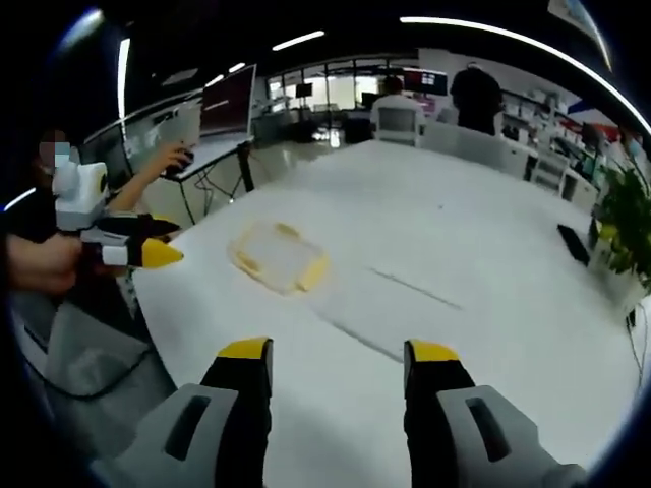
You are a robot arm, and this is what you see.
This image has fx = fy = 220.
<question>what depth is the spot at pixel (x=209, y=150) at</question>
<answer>531 millimeters</answer>
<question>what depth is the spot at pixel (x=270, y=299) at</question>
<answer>288 millimeters</answer>
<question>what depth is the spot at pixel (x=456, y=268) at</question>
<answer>310 millimeters</answer>
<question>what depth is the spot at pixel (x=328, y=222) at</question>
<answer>433 millimeters</answer>
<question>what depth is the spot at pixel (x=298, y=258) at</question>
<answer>349 millimeters</answer>
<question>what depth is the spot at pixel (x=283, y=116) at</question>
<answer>4436 millimeters</answer>
